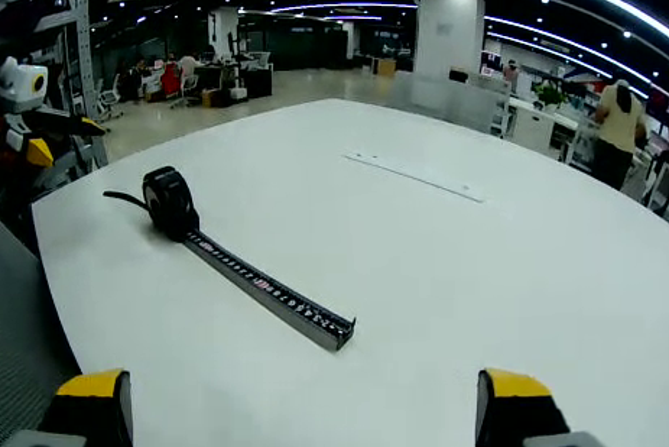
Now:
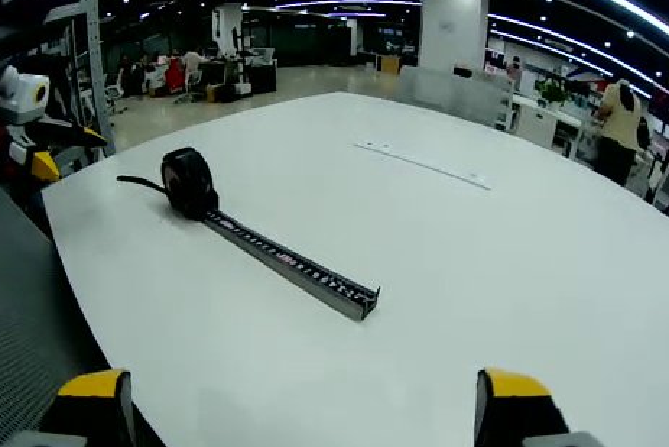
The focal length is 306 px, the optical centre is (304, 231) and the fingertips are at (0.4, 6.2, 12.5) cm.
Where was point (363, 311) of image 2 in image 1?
[338, 342]
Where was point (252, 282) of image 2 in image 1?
[229, 309]
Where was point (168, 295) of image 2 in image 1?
[146, 320]
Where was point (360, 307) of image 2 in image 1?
[335, 338]
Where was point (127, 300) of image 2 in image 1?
[108, 323]
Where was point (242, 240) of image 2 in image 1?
[221, 264]
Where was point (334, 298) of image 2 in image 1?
[309, 328]
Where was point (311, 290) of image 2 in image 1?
[287, 318]
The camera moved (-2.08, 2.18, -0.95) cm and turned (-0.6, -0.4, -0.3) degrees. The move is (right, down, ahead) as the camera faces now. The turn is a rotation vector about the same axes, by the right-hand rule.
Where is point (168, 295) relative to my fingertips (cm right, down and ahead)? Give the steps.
In image 1: (146, 320)
Lens distortion: too large to triangulate
Depth ≈ 28.0 cm
Right of the camera ≈ -13.7 cm
Down from the camera ≈ 6.4 cm
From the fingertips = (right, down, depth) - fingertips = (-13.7, 6.4, 28.0) - (0.4, 6.2, 12.5) = (-14.1, 0.2, 15.5) cm
Between the fingers? no
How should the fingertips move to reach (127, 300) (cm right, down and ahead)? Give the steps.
In image 1: (108, 323)
Lens distortion: too large to triangulate
Depth ≈ 27.1 cm
Right of the camera ≈ -18.2 cm
Down from the camera ≈ 7.0 cm
From the fingertips = (right, down, depth) - fingertips = (-18.2, 7.0, 27.1) - (0.4, 6.2, 12.5) = (-18.6, 0.8, 14.6) cm
Between the fingers? no
